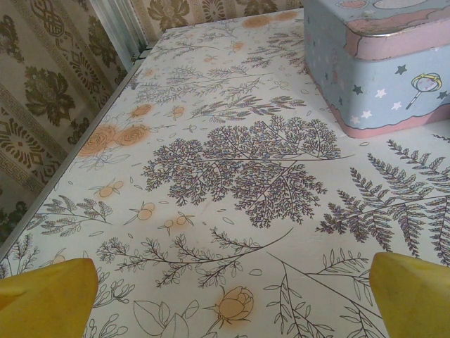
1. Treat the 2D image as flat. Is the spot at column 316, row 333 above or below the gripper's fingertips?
below
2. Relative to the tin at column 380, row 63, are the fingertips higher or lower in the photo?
lower
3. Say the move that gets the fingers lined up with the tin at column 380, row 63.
right 9cm / up 6cm
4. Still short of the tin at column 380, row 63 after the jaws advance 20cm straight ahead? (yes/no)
no
